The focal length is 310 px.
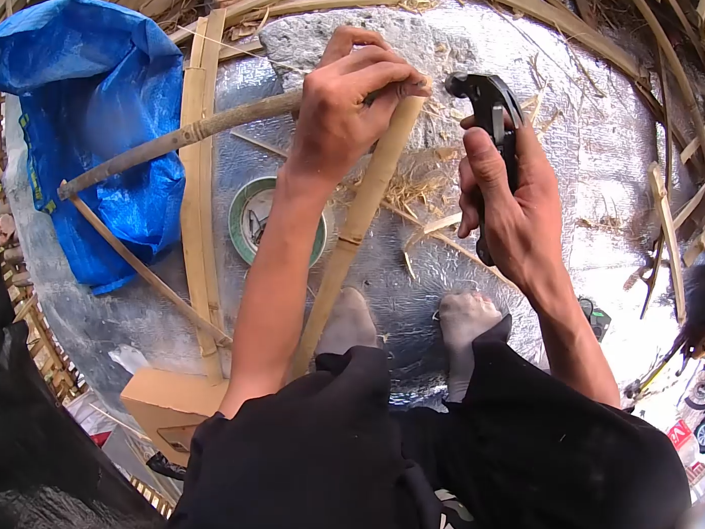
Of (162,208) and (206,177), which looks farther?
(206,177)

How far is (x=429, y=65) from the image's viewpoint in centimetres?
24.1

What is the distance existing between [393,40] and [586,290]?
476 mm

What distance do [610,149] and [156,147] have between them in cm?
60.0

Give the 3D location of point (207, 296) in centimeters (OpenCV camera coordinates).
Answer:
(-22.7, 4.8, 44.8)

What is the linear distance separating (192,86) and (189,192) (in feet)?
0.465

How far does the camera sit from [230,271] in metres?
0.449

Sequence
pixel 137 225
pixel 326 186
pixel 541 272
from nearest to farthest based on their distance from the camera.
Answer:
pixel 541 272 → pixel 326 186 → pixel 137 225

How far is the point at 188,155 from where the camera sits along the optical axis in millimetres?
347

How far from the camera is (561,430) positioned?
6.58 inches

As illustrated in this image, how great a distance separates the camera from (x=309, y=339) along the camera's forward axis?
421 mm

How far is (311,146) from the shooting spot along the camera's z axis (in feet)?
0.740

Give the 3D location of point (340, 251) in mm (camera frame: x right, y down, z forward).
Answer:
(-12, -14, 337)

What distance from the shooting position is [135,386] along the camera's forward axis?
1.628 feet

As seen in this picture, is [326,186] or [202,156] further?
[202,156]

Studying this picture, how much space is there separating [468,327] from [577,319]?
0.703ft

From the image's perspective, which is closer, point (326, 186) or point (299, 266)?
point (326, 186)

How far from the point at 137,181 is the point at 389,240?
343 mm

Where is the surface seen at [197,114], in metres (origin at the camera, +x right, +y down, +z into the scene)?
(-0.201, -0.193, 0.331)

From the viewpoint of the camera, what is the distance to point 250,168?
0.379m

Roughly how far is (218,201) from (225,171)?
4.6cm

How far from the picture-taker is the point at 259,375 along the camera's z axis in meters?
0.315

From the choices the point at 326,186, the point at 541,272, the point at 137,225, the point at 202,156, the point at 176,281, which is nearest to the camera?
the point at 541,272
